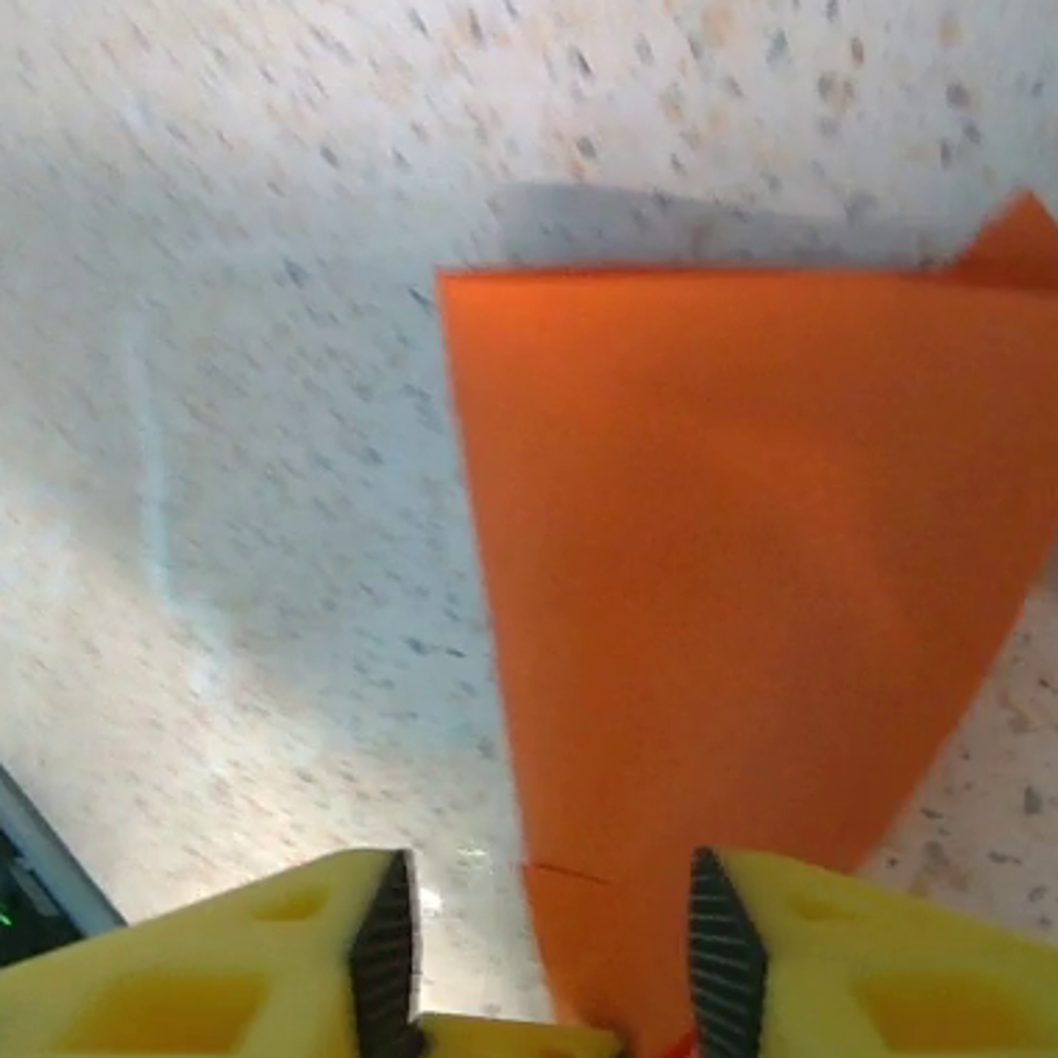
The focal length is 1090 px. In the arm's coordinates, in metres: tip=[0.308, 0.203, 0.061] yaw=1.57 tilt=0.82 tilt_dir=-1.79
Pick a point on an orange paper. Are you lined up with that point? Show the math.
Orange paper: pixel (772, 494)
Spot straight below the gripper: (883, 696)
Offset right in the image: about -0.014 m
Offset up in the image: about 0.022 m
Image right, in the arm's axes = (cos(yaw), sin(yaw)) = (cos(1.57), sin(1.57)) = (0.001, 1.000)
Image up, in the arm's axes = (-sin(yaw), cos(yaw)) = (-1.000, 0.001)
Move = offset right * image right + offset up * image up = -0.014 * (0.001, 1.000) + 0.022 * (-1.000, 0.001) = (-0.022, -0.014) m
Target = tip + move = (0.308, 0.203) + (-0.022, -0.014) = (0.286, 0.189) m
Length of the move = sqrt((-0.022)^2 + (-0.014)^2) = 0.026 m
Lined up (within 0.02 m)? 0.026 >= 0.02, so no
